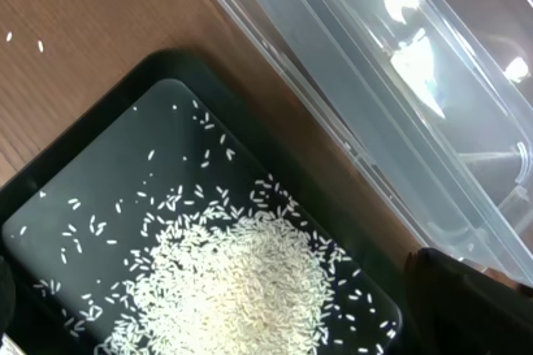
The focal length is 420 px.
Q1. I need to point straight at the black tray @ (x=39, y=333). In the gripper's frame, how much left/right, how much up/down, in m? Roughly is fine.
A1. left 0.10 m and down 0.16 m

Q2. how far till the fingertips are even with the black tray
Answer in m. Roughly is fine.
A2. 0.11 m

